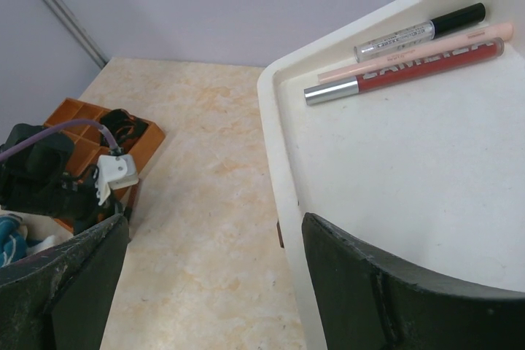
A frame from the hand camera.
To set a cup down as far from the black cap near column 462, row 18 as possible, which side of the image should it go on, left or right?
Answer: left
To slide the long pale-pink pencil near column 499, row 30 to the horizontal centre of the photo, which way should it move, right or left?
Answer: left
